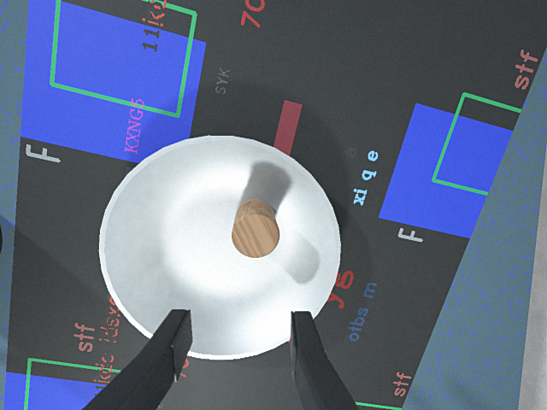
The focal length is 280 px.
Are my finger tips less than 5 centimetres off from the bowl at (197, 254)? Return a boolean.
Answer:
False
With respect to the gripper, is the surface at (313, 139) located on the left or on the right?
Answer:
Right
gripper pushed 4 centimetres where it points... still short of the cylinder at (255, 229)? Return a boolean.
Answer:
True
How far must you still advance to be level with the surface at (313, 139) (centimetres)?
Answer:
11.6 centimetres
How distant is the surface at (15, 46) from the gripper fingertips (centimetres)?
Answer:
20.4 centimetres
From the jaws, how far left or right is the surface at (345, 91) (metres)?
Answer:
0.057 metres to the right
